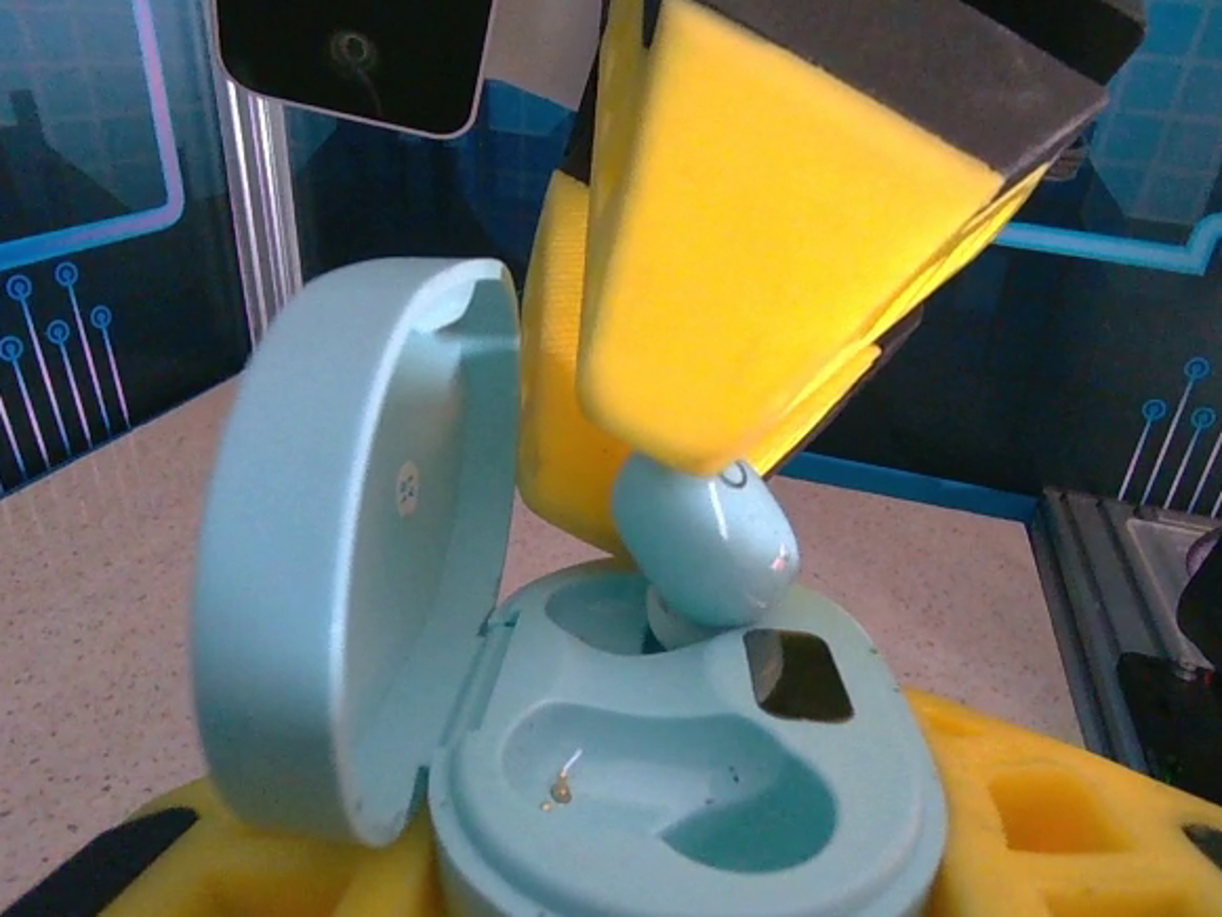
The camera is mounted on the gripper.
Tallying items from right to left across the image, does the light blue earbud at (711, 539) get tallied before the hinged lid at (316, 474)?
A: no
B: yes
B
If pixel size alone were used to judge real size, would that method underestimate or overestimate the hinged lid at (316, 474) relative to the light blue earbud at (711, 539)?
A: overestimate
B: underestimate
A
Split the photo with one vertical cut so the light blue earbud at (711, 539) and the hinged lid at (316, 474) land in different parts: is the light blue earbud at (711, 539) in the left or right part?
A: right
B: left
A
